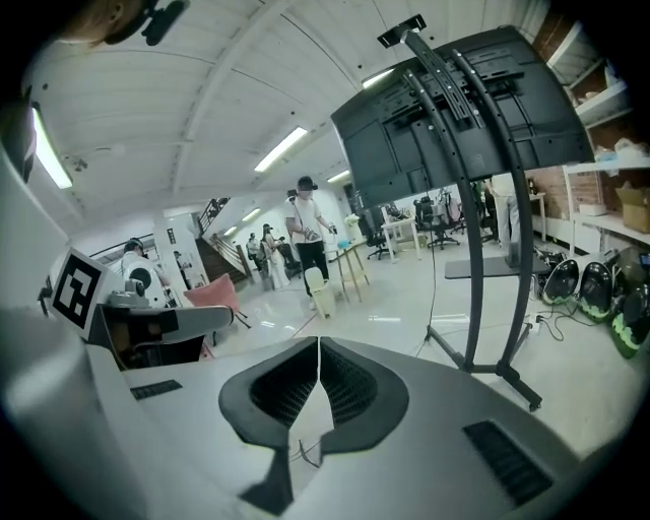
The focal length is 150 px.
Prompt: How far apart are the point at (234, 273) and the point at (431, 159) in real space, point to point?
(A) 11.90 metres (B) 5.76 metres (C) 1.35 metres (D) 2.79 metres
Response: B

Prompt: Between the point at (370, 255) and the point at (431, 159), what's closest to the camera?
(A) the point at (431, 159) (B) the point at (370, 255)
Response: A

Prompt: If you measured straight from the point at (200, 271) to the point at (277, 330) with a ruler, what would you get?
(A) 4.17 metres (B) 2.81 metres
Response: A

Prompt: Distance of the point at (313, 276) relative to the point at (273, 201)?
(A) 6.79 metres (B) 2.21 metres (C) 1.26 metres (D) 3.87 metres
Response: D

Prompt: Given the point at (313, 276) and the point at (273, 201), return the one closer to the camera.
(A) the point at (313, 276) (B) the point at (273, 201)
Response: A

